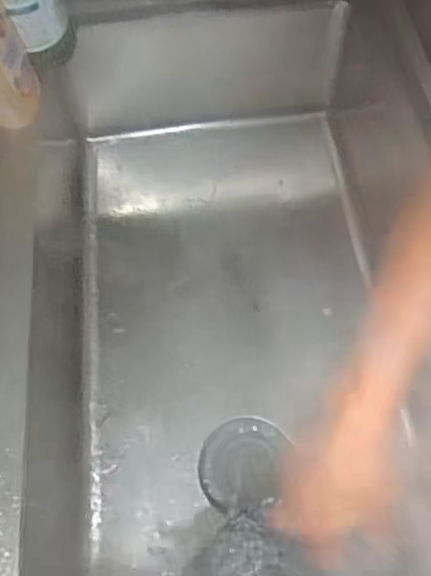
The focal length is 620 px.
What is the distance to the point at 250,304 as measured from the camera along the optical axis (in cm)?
87.1

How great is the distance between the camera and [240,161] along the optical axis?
1.05 m

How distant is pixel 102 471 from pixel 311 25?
0.65 meters

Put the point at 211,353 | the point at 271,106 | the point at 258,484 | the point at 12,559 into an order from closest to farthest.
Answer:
the point at 12,559 < the point at 258,484 < the point at 211,353 < the point at 271,106

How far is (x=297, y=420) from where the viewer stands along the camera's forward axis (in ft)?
2.61

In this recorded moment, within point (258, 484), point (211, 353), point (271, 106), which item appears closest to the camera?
point (258, 484)

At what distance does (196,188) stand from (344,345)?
33.4cm

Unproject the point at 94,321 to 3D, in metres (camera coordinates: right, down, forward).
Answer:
(-0.159, 0.043, 0.827)

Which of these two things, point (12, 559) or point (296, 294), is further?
point (296, 294)

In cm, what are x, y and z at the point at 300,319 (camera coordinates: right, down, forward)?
(11.7, 4.2, 85.9)

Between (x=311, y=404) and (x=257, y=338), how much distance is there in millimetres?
112

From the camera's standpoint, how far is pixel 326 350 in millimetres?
838

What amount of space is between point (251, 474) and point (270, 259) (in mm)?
298

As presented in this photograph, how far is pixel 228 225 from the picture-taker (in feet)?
3.09

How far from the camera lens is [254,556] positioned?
0.59m

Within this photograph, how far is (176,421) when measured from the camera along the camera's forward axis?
79.9 centimetres

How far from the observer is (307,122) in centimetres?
102.8

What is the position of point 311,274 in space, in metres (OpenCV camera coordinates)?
(0.138, -0.020, 0.891)

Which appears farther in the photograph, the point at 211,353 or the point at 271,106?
the point at 271,106

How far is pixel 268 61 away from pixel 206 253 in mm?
301

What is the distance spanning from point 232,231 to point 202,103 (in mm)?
286

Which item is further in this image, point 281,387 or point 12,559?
point 281,387

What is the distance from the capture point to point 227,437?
2.601ft
